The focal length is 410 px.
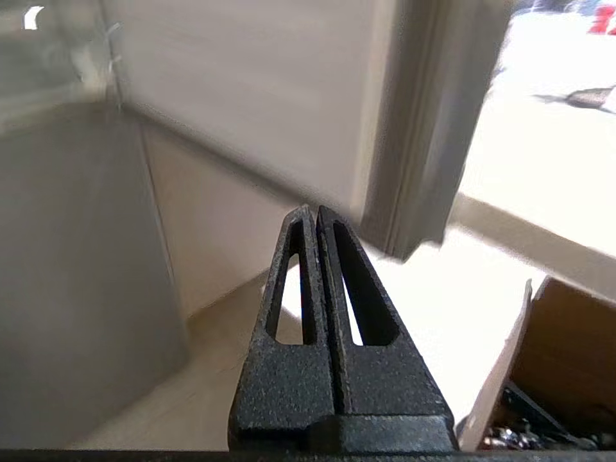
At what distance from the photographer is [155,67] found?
45.3 cm

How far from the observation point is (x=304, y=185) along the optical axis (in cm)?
40.8

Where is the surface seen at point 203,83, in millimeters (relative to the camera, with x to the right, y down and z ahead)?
(-109, -152, 419)

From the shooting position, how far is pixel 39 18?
43.0 cm

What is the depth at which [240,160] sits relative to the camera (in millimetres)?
443

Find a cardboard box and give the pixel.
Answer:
(586, 359)

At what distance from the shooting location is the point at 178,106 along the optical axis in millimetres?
462

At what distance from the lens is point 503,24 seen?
31.3cm

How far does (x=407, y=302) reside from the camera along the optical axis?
128.2 centimetres

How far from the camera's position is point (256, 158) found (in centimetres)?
42.7
